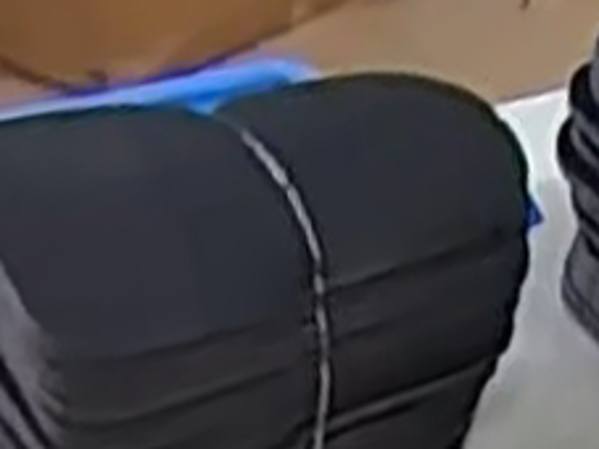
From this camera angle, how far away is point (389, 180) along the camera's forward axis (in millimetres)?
552

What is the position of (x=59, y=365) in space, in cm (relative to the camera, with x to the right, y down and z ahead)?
(-5.6, 3.3, 48.6)

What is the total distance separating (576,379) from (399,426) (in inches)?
3.74

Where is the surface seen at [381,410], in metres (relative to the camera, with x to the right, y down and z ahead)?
(0.022, 0.050, 0.547)

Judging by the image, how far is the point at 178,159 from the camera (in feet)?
1.75

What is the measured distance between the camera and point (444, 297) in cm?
53.1

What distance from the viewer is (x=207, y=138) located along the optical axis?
532 mm

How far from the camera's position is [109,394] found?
0.49m

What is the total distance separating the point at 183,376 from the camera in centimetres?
49.0

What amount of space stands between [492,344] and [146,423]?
11.3cm

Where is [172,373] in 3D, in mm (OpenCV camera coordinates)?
(-30, 35, 490)

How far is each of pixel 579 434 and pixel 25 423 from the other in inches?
7.08

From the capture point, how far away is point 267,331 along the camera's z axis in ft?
1.63

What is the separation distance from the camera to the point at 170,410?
0.49 metres

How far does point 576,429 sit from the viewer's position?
0.61 m

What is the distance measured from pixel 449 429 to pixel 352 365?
0.06 metres
